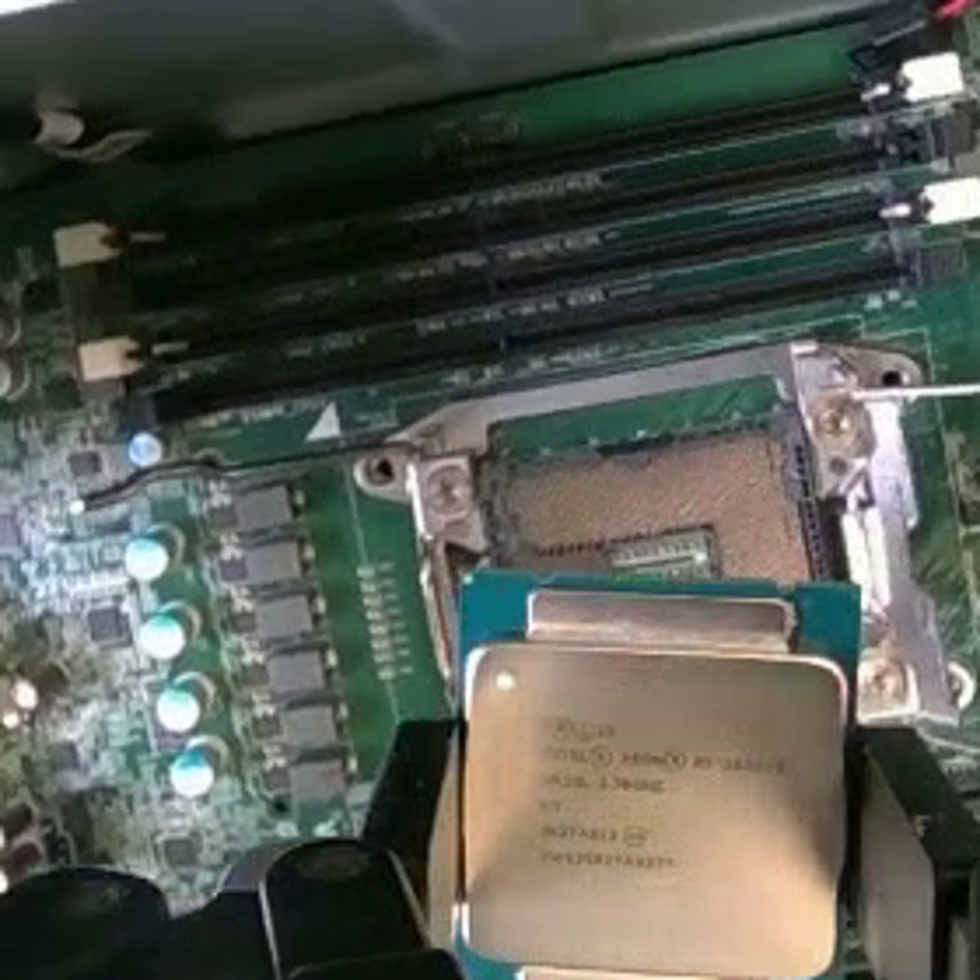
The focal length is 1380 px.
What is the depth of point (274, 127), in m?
0.26
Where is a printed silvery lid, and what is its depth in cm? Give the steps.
Location: (649, 806)
Edge pixels: (645, 974), (662, 652)
Span in pixels = √((662 − 645)² + (974 − 652)²) = 322 px
Real span ≈ 3.3 cm
Distance = focal length × real span / span in pixels = 1380 × 3.3 / 322 = 14.1 cm
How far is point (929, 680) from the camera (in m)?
0.24
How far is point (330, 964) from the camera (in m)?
0.09
